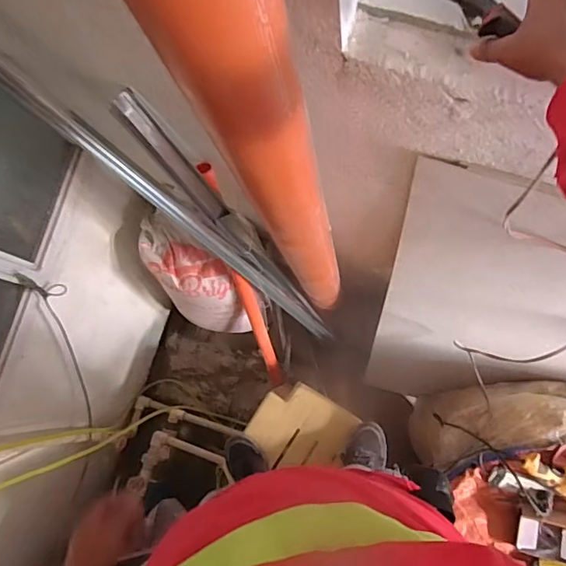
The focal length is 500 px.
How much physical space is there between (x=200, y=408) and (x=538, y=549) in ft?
4.05

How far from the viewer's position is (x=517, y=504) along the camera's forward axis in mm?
1248

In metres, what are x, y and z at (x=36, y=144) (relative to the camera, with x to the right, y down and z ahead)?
(-0.506, -0.276, 1.106)

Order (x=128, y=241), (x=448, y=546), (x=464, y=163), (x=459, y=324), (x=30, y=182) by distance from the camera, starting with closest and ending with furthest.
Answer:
(x=448, y=546) < (x=464, y=163) < (x=30, y=182) < (x=459, y=324) < (x=128, y=241)

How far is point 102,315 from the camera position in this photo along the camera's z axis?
1.50 meters

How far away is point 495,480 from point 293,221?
0.94m

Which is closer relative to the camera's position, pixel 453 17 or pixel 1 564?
pixel 453 17

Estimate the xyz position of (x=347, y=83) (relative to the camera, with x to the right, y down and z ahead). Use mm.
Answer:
(81, -237, 640)

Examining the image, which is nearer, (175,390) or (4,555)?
(4,555)

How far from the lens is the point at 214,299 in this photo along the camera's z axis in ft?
4.85

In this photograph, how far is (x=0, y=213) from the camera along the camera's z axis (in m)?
1.07

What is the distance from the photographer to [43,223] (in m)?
1.18

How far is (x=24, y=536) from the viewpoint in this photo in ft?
4.83

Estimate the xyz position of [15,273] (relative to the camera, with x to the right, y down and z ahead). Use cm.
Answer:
(-56.7, -1.2, 110.5)

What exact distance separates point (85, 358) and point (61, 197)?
1.579ft

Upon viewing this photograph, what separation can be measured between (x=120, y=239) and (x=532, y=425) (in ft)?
4.09

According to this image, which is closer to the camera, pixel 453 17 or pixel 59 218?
pixel 453 17

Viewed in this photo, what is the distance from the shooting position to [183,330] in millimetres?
2005

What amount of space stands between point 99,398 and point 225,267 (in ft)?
2.08

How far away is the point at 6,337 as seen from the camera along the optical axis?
45.23 inches

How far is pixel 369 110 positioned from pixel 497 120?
0.532ft

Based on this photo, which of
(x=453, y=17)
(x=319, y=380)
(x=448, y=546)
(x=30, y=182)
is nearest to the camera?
(x=448, y=546)

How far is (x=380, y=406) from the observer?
189.2 cm
